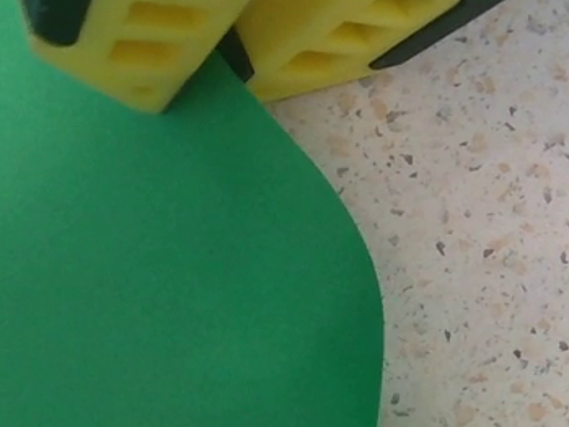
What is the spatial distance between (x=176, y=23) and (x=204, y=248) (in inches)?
1.95

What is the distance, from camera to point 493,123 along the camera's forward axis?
12.2 cm

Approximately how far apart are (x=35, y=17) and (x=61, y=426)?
86 mm

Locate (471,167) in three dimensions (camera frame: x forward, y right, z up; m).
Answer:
(0.122, 0.037, 0.009)

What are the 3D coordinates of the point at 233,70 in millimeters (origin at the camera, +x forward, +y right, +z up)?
(123, -9, 26)

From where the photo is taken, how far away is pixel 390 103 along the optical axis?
0.13m

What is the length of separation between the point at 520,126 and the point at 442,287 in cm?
3.5

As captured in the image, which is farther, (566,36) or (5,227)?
(5,227)

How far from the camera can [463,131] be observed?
0.12 metres

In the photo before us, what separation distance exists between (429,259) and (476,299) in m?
0.01

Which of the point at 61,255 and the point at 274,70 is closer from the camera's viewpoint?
the point at 274,70

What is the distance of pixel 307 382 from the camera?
0.12 m

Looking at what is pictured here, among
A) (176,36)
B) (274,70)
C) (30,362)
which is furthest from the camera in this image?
(30,362)

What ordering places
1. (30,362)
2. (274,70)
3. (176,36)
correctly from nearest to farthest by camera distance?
1. (176,36)
2. (274,70)
3. (30,362)

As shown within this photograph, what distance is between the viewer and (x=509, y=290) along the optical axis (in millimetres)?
116

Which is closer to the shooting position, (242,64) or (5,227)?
(242,64)

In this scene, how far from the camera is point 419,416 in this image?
0.12 meters

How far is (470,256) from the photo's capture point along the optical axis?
0.391ft

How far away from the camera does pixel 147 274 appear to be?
0.13m

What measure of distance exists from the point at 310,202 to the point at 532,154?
4.4 centimetres

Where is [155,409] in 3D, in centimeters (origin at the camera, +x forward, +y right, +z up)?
(12.8, -2.6, -3.9)

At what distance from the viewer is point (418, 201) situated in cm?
12.4

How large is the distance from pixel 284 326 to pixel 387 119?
46 millimetres
